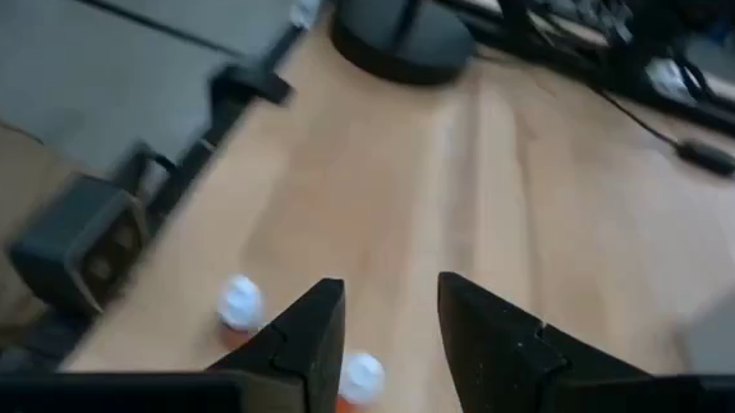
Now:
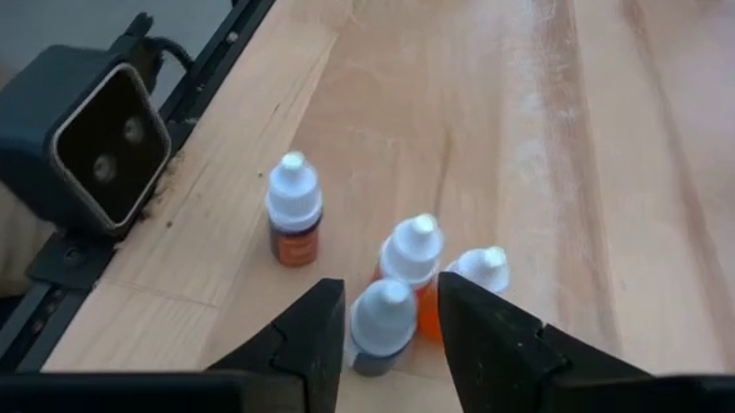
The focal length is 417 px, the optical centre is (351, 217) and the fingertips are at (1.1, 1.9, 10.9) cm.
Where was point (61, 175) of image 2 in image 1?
[72, 274]
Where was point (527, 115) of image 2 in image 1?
[429, 236]
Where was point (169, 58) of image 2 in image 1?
[151, 163]
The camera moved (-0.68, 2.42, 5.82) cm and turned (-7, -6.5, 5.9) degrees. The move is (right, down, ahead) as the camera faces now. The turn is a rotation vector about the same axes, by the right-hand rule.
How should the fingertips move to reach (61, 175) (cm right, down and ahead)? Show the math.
Same point in image 1: (72, 274)
Lens distortion: small
Without the rotation = (72, 274) rotated by (7, 6.5, -5.9) degrees = (143, 245)
Shift in x = 143 - 61 = 82 px
Pixels from centre = 143 - 351 = -208 px
Depth = (focal length * move right - pixels from centre * move ahead) / shift = (417 * (-0.68) - (-208) * 5.82) / 82 = (-283.56 - (-1210.56)) / 82 = 927 / 82 = 11.3 cm
Right of the camera = (x - centre x) * depth / focal length = (61 - 351) * 11.3 / 417 = -7.9 cm
Down from the camera = (y - centre y) * depth / focal length = (175 - 217) * 11.3 / 417 = -1.1 cm
From the fingertips = (right, down, depth) - fingertips = (-7.9, -1.1, 11.3) - (1.1, 1.9, 10.9) = (-9.0, -3.0, 0.4) cm
Between the fingers? no
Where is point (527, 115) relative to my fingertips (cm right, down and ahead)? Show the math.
Same point in image 1: (429, 236)
Lens distortion: small
Without the rotation = (429, 236) rotated by (7, 6.5, -5.9) degrees = (478, 174)
Shift in y = 174 - 115 = 59 px
Pixels from centre = 174 - 217 = -43 px
Depth = (focal length * move down - pixels from centre * move ahead) / shift = (417 * 2.42 - (-43) * 5.82) / 59 = (1009.14 - (-250.26)) / 59 = 1259.4 / 59 = 21.3 cm
Right of the camera = (x - centre x) * depth / focal length = (527 - 351) * 21.3 / 417 = 9.0 cm
Down from the camera = (y - centre y) * depth / focal length = (115 - 217) * 21.3 / 417 = -5.2 cm
From the fingertips = (right, down, depth) - fingertips = (9.0, -5.2, 21.3) - (1.1, 1.9, 10.9) = (7.9, -7.1, 10.4) cm
Between the fingers? no
